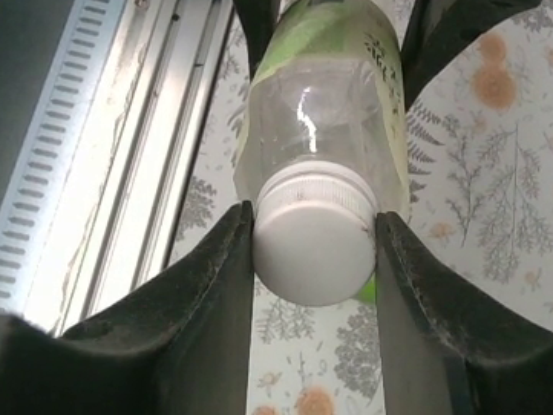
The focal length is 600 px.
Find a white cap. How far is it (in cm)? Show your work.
Location: (316, 205)
Edge pixels: (312, 305), (316, 161)
Size in pixels = sqrt((316 - 312)^2 + (305 - 161)^2) = 144 px
True size ≈ 3.4 cm
Distance = focal length * true size / size in pixels = 600 * 3.4 / 144 = 14.2 cm
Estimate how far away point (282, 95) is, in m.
0.168
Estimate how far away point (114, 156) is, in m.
0.487
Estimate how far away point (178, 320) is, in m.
0.079
